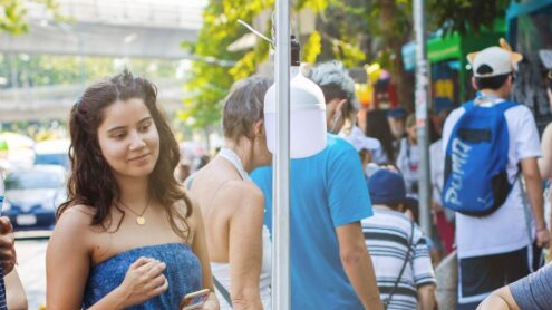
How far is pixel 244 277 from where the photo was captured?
4361 mm

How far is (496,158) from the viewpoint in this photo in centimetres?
728

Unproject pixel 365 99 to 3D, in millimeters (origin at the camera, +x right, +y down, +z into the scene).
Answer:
(1496, -924, 19788)

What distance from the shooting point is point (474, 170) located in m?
7.34

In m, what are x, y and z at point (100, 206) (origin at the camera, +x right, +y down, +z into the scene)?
(-0.54, 0.16, 3.69)

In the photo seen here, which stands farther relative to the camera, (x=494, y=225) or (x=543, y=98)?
(x=543, y=98)

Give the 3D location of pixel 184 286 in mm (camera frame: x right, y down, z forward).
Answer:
(-283, 406, 3665)

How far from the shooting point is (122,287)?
3.47 meters

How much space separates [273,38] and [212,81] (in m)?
44.5

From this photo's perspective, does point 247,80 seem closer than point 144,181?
No

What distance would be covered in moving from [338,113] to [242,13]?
1371cm

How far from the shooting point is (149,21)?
57.1m

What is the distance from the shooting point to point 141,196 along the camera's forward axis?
12.4ft

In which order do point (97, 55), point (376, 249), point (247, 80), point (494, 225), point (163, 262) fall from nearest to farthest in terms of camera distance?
point (163, 262)
point (247, 80)
point (376, 249)
point (494, 225)
point (97, 55)

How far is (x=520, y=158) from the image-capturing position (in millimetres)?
7293

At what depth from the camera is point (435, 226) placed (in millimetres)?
13778

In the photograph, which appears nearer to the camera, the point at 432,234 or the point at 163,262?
the point at 163,262

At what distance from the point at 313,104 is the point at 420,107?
9.28 m

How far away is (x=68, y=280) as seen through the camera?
3589 millimetres

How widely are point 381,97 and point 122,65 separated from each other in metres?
15.2

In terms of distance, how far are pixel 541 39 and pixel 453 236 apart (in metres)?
2.34

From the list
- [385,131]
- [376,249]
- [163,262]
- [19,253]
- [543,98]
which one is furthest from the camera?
[19,253]

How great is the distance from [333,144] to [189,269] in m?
1.53
